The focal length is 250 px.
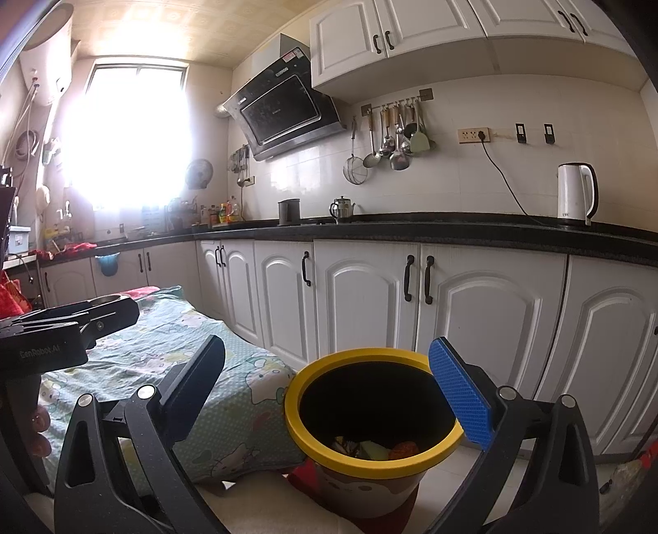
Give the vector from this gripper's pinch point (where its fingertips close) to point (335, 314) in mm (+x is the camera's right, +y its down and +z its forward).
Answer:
(28, 119, 749)

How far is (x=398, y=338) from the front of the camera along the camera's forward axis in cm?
72.0

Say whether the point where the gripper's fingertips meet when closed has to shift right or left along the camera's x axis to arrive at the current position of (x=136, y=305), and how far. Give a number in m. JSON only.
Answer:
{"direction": "left", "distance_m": 0.131}

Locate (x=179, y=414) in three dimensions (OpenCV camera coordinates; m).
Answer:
(-0.053, 0.052, 0.068)

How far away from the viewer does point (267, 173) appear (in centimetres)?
191.0

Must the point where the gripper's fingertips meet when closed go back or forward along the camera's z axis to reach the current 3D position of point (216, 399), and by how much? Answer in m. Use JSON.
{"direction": "forward", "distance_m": 0.128}

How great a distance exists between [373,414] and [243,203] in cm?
217.4

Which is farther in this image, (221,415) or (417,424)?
(417,424)

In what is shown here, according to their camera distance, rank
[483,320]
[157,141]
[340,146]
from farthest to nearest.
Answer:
[157,141] > [340,146] > [483,320]

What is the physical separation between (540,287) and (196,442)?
693mm

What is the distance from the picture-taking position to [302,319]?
3.305ft

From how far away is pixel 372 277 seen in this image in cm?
75.0

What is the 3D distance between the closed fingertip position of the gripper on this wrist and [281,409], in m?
0.25

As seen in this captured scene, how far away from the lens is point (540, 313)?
1.406 feet

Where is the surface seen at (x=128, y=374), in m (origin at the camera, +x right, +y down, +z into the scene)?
(-0.298, 0.158, 0.267)

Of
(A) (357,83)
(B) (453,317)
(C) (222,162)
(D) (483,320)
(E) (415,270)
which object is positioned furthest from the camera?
(C) (222,162)

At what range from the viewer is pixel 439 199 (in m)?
1.08

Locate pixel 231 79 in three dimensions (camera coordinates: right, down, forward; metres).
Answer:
(-1.118, -2.230, 2.184)

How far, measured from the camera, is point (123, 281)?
4.224ft

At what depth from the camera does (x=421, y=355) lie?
41.8 centimetres

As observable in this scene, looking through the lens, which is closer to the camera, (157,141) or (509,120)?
(509,120)

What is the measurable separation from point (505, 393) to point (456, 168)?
1190mm

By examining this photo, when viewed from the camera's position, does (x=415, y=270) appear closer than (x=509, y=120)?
Yes

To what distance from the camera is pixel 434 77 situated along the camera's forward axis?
0.89 metres

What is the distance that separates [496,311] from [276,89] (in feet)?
5.38

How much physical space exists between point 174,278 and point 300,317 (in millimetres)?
1154

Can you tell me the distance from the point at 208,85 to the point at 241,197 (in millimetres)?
1477
